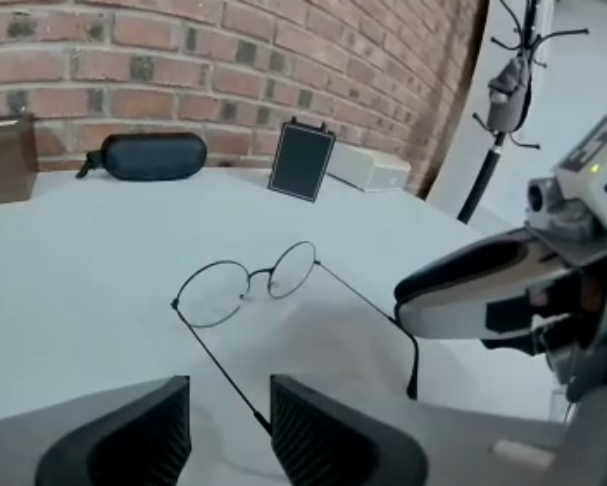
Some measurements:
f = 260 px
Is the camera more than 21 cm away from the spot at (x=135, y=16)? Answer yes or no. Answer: Yes
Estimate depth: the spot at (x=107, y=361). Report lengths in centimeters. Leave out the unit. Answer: 11.9
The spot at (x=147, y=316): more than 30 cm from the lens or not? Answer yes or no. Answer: No
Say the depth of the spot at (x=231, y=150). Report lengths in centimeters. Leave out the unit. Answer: 52.2
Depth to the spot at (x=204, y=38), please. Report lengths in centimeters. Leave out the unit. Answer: 36.0
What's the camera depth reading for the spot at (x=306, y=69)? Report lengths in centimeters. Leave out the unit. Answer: 54.1
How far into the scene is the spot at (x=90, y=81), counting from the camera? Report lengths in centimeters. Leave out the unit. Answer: 27.0
